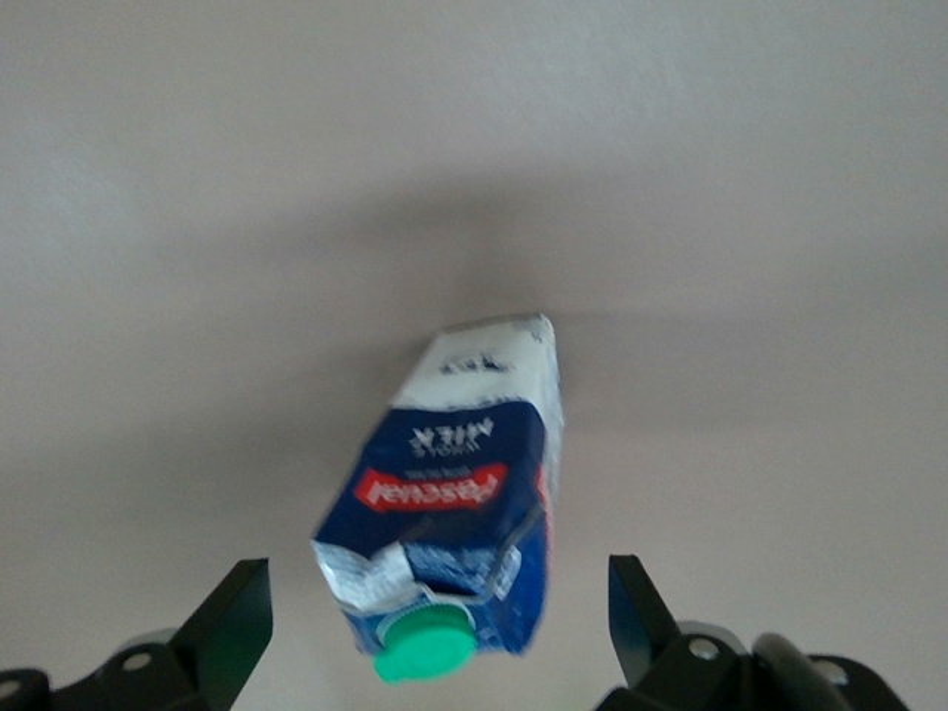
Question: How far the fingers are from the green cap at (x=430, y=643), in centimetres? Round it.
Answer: Roughly 5 cm

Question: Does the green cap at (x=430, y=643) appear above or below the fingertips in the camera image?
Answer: Below

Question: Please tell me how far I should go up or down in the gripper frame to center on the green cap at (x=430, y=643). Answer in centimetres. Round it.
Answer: Down: 4 cm

